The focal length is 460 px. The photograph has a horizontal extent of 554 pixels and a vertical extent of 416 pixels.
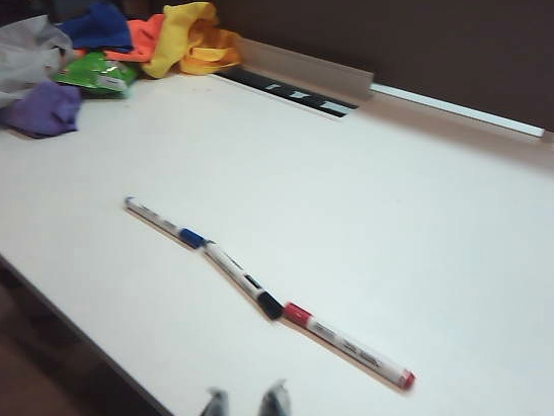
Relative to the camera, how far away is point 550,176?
0.676 meters

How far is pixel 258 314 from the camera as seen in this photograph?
1.588ft

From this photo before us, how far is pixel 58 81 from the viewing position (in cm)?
89.4

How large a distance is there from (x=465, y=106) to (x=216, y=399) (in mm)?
657

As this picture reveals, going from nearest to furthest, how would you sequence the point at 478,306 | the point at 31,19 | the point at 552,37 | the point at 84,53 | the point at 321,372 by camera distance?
the point at 321,372
the point at 478,306
the point at 552,37
the point at 31,19
the point at 84,53

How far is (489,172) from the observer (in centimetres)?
69.0

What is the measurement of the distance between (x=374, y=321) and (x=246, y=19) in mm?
788

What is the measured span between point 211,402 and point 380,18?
69.8 centimetres

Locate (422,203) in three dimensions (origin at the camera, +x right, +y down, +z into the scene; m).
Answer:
(0.201, -0.006, 0.631)

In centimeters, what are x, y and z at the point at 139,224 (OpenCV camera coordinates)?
(-18.1, 2.1, 61.3)

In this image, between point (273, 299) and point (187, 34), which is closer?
point (273, 299)

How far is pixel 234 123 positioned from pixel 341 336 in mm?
506

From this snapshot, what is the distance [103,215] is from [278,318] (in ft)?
0.985

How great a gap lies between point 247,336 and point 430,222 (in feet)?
0.957

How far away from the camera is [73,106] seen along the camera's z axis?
85.2 cm

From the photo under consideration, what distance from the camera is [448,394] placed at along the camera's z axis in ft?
1.328

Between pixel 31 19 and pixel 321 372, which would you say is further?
pixel 31 19

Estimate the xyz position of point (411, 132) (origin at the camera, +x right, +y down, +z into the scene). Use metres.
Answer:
(0.234, -0.132, 0.796)

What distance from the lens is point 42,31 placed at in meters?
0.860

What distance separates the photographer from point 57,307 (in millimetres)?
503

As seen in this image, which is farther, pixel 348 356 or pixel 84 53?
pixel 84 53

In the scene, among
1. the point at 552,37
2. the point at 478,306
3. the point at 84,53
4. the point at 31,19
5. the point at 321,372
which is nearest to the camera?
the point at 321,372

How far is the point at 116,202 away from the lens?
0.652 metres
